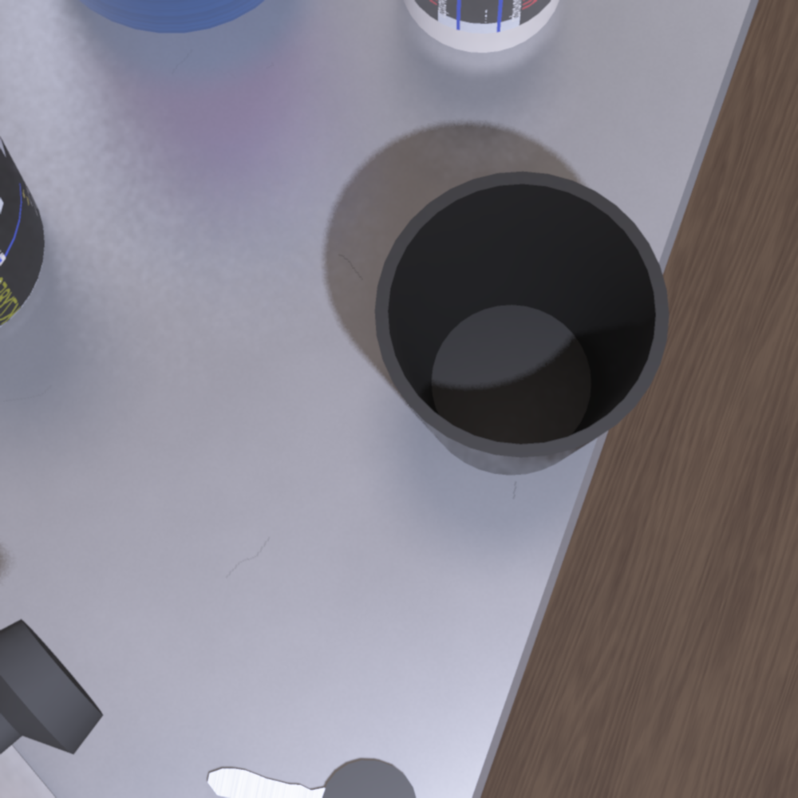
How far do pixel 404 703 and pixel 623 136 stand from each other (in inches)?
6.23

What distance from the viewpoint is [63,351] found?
0.66 meters

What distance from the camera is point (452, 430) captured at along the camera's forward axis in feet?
1.90

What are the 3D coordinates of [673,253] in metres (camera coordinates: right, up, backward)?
(0.148, 0.078, -1.390)

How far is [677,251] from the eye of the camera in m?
1.39

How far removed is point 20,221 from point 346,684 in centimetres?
14.0

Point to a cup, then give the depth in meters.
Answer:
[521,318], 0.661 meters

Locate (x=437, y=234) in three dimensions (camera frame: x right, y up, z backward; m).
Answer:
(0.009, 0.038, -0.600)

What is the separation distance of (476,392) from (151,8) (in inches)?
5.10

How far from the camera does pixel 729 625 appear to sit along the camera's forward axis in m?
1.35

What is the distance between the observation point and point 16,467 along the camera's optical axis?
0.66m

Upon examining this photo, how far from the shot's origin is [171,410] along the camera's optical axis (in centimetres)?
66.1

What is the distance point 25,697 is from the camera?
474 mm

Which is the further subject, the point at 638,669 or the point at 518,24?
the point at 638,669

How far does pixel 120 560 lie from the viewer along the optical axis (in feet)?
2.14

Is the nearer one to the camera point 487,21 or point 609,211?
point 609,211

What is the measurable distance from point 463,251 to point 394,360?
49 mm

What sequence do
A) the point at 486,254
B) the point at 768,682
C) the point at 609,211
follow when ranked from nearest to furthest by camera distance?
the point at 609,211, the point at 486,254, the point at 768,682
